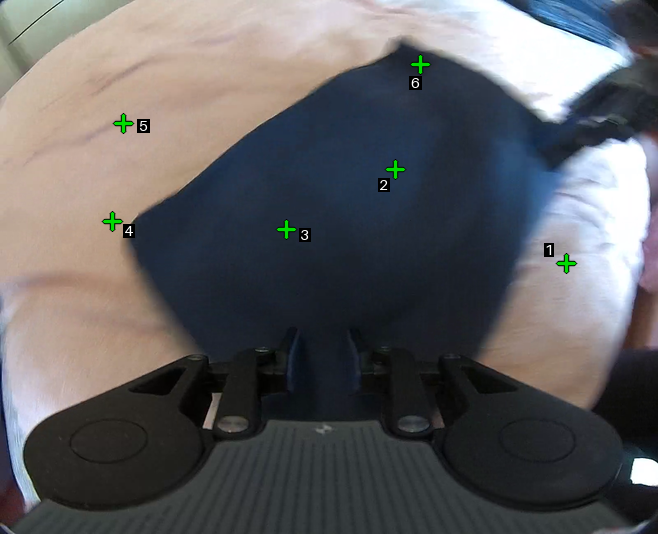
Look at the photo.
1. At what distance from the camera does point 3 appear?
About 6.7in
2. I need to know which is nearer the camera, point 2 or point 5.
Point 2
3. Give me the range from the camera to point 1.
About 6.6in
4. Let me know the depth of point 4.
About 9.4in
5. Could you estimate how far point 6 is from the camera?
About 8.9in
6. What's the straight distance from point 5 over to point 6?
About 13.7in
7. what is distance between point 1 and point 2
About 5.5in
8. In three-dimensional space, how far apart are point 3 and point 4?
About 7.6in
